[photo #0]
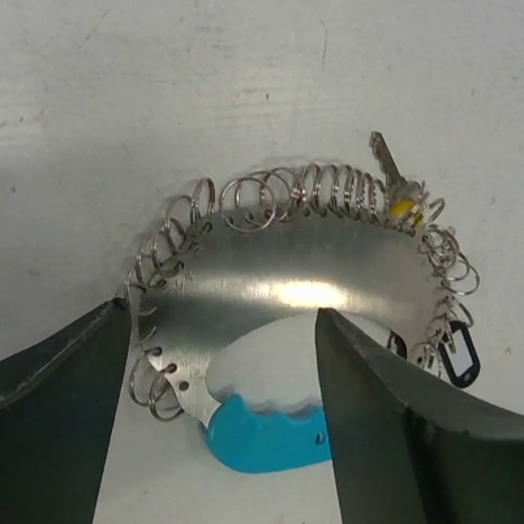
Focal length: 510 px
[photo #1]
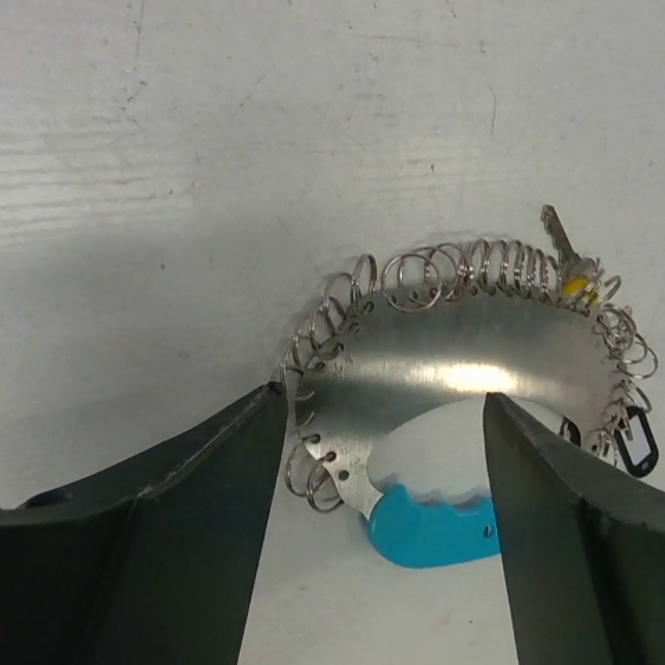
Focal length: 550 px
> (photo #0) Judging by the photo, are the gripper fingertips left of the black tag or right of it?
left
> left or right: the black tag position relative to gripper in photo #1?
right
